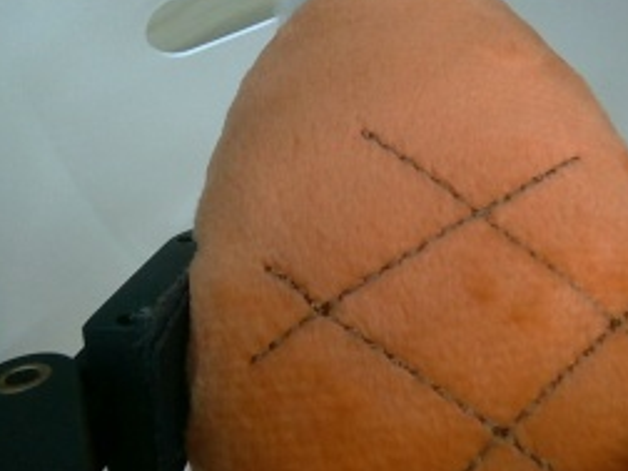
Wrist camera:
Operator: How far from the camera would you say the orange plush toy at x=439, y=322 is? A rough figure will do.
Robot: It's 60 mm away.
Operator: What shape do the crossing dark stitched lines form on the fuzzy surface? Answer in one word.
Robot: Diamond
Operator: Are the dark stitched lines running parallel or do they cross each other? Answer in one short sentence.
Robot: They cross each other.
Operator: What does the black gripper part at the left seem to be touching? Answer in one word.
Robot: Plush
